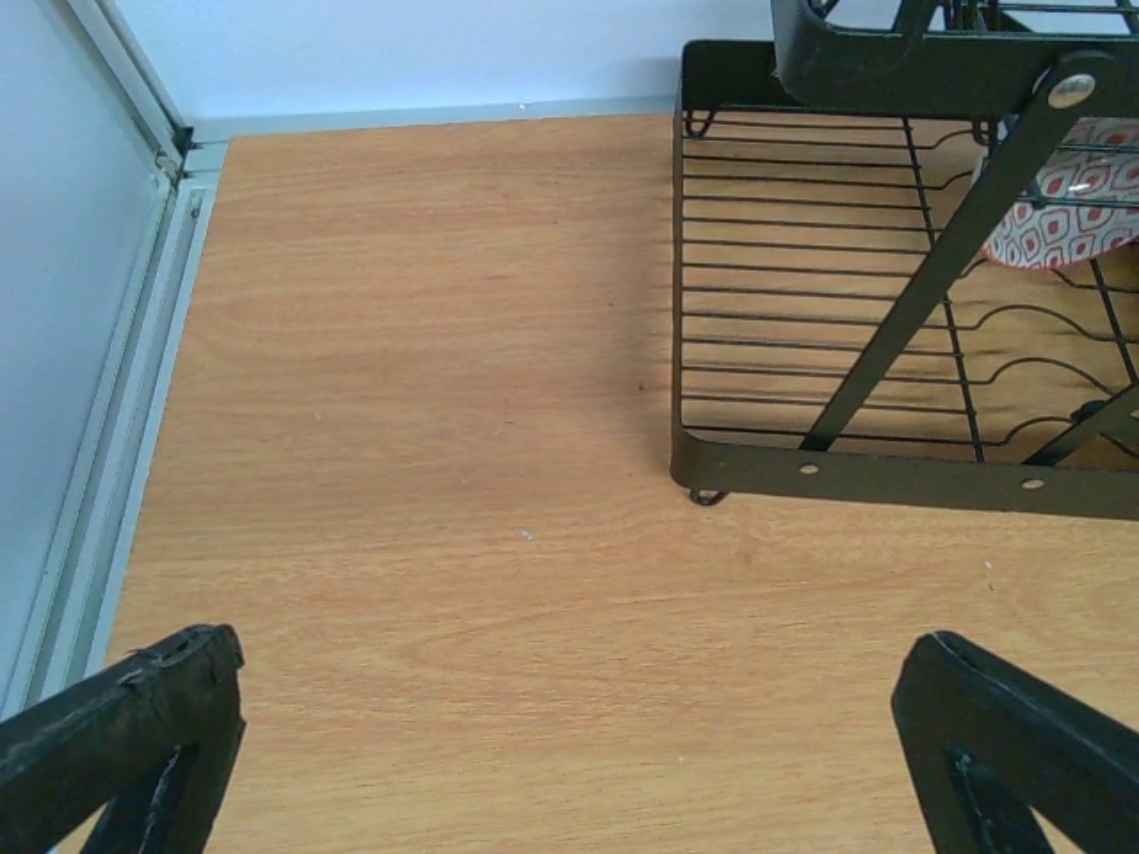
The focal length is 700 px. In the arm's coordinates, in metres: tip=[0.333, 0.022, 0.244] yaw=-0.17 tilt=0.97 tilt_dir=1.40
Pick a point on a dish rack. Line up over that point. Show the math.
Dish rack: pixel (860, 360)
Going straight down, the gripper lands at: (567, 769)
Error right in the image ≈ 0.099 m
Error up in the image ≈ 0.120 m
Image right, in the arm's axes = (cos(yaw), sin(yaw)) = (cos(-0.17), sin(-0.17)) = (0.986, -0.169)
Image up, in the arm's axes = (-sin(yaw), cos(yaw)) = (0.169, 0.986)
Move = error right × image right + error up × image up = 0.099 × (0.986, -0.169) + 0.120 × (0.169, 0.986) = (0.118, 0.102) m
Target = tip + move = (0.333, 0.022) + (0.118, 0.102) = (0.451, 0.124) m
Length of the move = √(0.118² + 0.102²) = 0.156 m
Lined up before the move (within 0.02 m)? 0.156 ≥ 0.02, so no
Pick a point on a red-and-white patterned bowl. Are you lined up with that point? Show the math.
Red-and-white patterned bowl: pixel (1058, 235)
Going straight down, the gripper lands at: (567, 769)
Error right in the image ≈ 0.246 m
Error up in the image ≈ 0.242 m
Image right, in the arm's axes = (cos(yaw), sin(yaw)) = (cos(-0.17), sin(-0.17)) = (0.986, -0.169)
Image up, in the arm's axes = (-sin(yaw), cos(yaw)) = (0.169, 0.986)
Move = error right × image right + error up × image up = 0.246 × (0.986, -0.169) + 0.242 × (0.169, 0.986) = (0.283, 0.197) m
Target = tip + move = (0.333, 0.022) + (0.283, 0.197) = (0.616, 0.219) m
Length of the move = √(0.283² + 0.197²) = 0.345 m
Lined up (within 0.02 m)? 0.345 ≥ 0.02, so no
